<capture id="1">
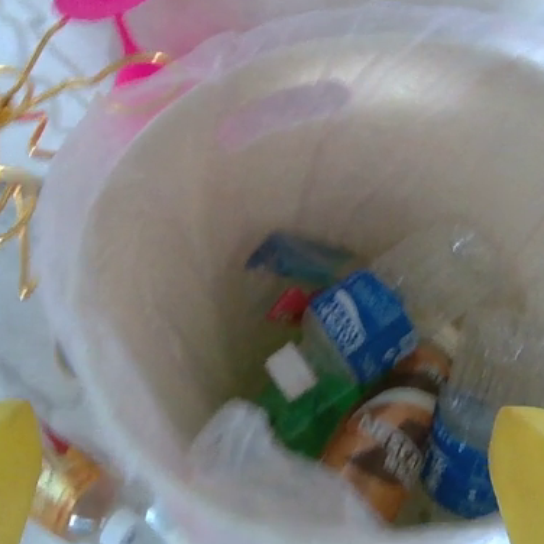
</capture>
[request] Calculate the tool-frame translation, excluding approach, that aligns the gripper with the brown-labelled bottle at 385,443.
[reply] 2.8 inches to the right, 7.4 inches down
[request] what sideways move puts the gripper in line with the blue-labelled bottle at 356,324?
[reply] 2.2 inches to the right
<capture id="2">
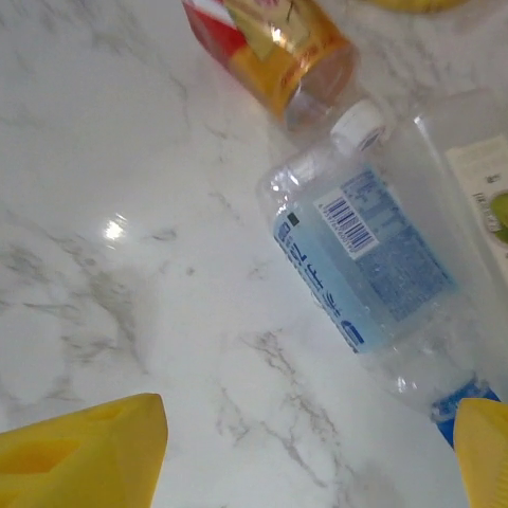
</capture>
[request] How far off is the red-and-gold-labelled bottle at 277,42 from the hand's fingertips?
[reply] 7.3 inches
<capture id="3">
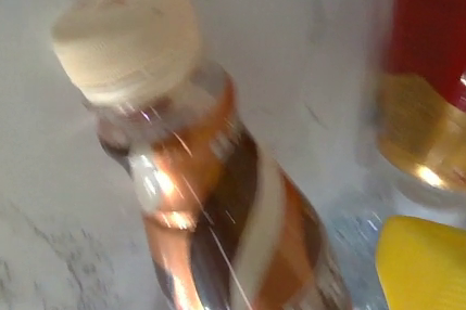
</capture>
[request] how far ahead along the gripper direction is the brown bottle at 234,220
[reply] 0.4 inches
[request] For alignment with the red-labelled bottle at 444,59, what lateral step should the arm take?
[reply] 3.6 inches to the right
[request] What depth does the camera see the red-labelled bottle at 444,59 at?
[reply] 5.8 inches
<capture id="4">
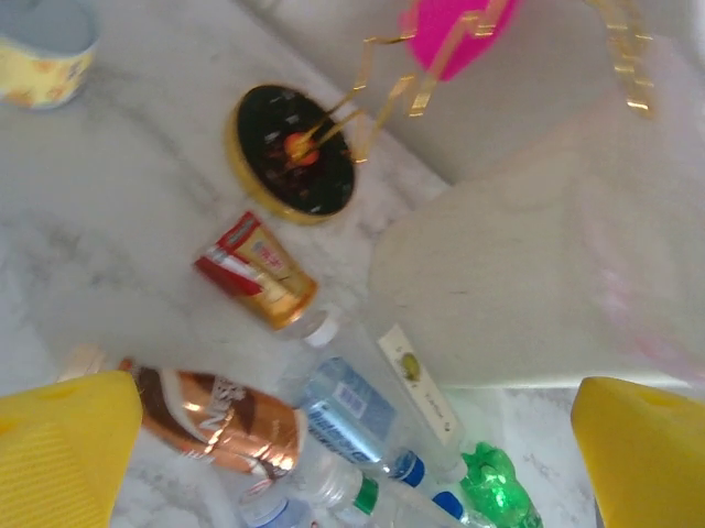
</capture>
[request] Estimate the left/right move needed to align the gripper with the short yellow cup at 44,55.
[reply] 8.0 inches to the left
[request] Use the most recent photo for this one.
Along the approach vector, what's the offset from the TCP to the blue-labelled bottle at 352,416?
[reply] 6.9 inches
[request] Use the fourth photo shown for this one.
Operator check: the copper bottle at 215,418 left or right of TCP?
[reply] left
